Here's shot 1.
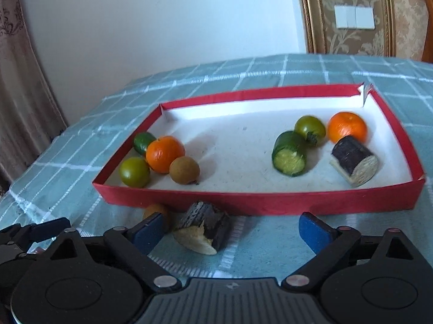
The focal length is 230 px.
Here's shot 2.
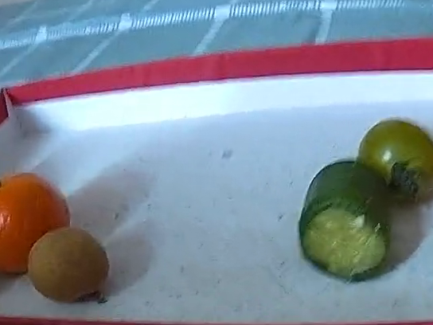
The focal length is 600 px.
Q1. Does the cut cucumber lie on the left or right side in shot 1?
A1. Right.

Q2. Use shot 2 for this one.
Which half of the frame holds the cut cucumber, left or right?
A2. Right.

